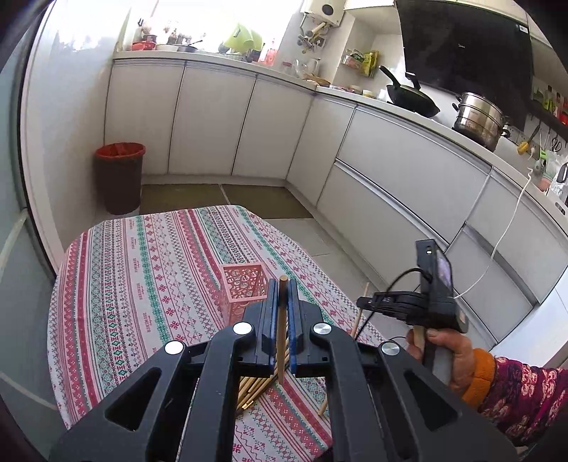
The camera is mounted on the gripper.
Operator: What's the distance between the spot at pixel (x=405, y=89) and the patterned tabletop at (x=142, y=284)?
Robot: They're about 132 cm apart.
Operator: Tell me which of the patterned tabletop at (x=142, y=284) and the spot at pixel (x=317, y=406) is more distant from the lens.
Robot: The patterned tabletop at (x=142, y=284), by depth.
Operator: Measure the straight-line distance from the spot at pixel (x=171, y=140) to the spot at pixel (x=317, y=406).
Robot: Roughly 127 cm.
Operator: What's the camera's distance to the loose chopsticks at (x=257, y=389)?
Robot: I'd estimate 27 cm.
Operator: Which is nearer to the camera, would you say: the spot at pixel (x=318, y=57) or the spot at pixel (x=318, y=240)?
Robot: Going with the spot at pixel (x=318, y=240).
